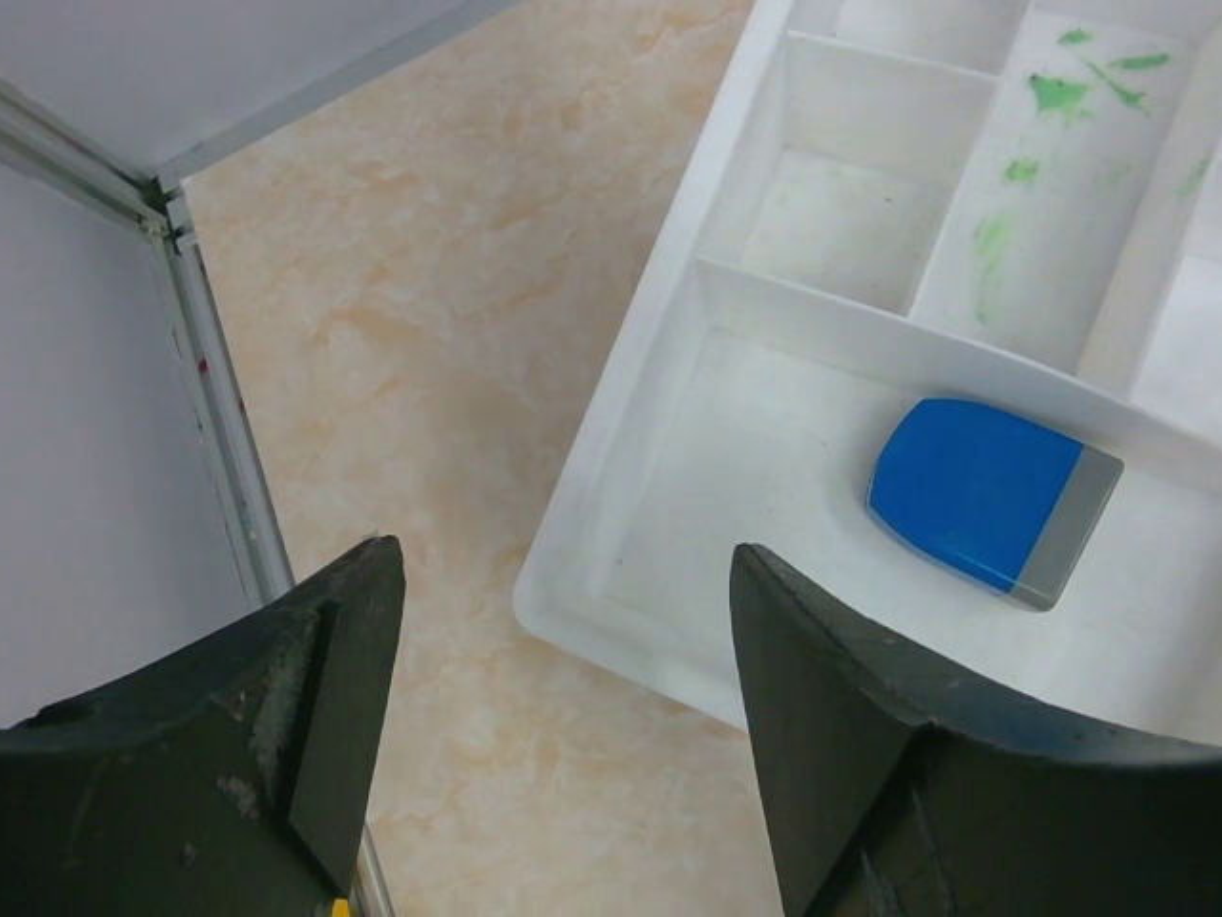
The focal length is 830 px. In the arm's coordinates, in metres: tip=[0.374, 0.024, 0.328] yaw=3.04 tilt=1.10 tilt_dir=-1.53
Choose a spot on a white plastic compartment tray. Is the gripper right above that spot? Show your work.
White plastic compartment tray: pixel (1014, 209)
Going straight down, the gripper lands at: (646, 593)
Offset right in the image ≈ 0.109 m
Offset up in the image ≈ 0.108 m
Image right, in the arm's axes = (cos(yaw), sin(yaw)) = (cos(3.04), sin(3.04)) = (-0.995, 0.101)
Image up, in the arm's axes = (-sin(yaw), cos(yaw)) = (-0.101, -0.995)
Move = offset right × image right + offset up × image up = 0.109 × (-0.995, 0.101) + 0.108 × (-0.101, -0.995) = (-0.119, -0.096) m
New position = tip + move = (0.374, 0.024) + (-0.119, -0.096) = (0.255, -0.072) m
Distance to move = √((-0.119)² + (-0.096)²) = 0.153 m
Lined up (within 0.02 m)? 0.153 ≥ 0.02, so no
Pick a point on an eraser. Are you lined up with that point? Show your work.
Eraser: pixel (993, 488)
Going straight down, the gripper lands at: (646, 593)
Offset right in the image ≈ 0.092 m
Offset up in the image ≈ 0.024 m
Image right, in the arm's axes = (cos(yaw), sin(yaw)) = (cos(3.04), sin(3.04)) = (-0.995, 0.101)
Image up, in the arm's axes = (-sin(yaw), cos(yaw)) = (-0.101, -0.995)
Move = offset right × image right + offset up × image up = 0.092 × (-0.995, 0.101) + 0.024 × (-0.101, -0.995) = (-0.094, -0.015) m
New position = tip + move = (0.374, 0.024) + (-0.094, -0.015) = (0.280, 0.009) m
Distance to move = √((-0.094)² + (-0.015)²) = 0.095 m
Lined up (within 0.02 m)? 0.095 ≥ 0.02, so no
